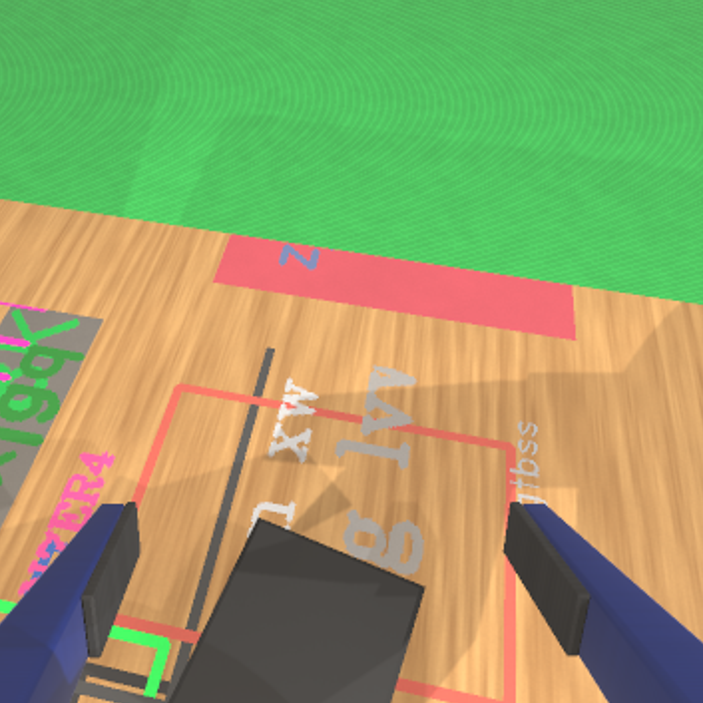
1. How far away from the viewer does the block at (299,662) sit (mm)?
120
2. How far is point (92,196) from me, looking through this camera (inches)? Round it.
59
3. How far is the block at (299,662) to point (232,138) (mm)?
1740
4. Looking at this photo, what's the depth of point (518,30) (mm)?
2172
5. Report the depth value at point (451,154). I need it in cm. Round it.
172
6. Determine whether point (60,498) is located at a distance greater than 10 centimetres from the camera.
yes
